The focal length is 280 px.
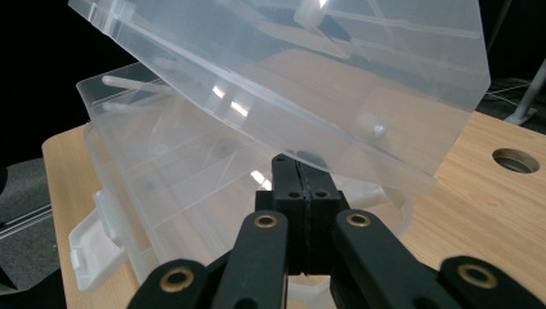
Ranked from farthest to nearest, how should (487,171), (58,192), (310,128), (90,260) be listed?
(58,192) > (487,171) > (90,260) > (310,128)

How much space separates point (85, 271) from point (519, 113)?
182.6cm

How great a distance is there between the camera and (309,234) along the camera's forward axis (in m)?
0.08

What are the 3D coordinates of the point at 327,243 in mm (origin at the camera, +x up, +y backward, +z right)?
(-26, -81, 16)

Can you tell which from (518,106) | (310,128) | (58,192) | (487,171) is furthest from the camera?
(518,106)

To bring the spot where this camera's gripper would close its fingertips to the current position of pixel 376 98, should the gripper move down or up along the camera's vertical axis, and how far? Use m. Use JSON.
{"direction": "up", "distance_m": 0.031}

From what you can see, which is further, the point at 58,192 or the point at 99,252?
the point at 58,192

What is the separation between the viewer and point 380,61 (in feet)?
0.37

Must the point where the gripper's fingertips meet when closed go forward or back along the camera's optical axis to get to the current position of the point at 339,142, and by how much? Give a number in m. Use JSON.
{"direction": "back", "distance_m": 0.018}

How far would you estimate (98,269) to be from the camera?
22.1cm

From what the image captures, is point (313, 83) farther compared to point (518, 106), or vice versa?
point (518, 106)

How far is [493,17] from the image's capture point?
1610mm

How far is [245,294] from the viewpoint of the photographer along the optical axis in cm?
4.9

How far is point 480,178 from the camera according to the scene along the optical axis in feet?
1.14

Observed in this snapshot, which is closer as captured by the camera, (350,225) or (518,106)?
(350,225)

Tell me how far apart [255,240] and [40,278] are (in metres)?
1.27

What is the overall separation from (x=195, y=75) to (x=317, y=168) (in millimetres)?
54

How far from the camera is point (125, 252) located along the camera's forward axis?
210mm

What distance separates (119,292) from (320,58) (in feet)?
0.97

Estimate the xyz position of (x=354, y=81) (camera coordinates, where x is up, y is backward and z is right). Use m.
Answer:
(0.029, -0.111, 0.033)

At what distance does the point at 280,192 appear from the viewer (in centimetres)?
8.3

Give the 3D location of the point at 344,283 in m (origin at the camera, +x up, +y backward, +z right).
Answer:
(-0.033, -0.071, 0.018)

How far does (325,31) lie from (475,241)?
29.5cm

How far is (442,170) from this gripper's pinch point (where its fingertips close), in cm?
32.8

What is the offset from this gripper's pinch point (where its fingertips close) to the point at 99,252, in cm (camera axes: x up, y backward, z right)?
(-7.6, -12.0, -15.3)

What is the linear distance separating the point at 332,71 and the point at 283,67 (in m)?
0.02

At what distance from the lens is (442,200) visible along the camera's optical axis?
326 millimetres
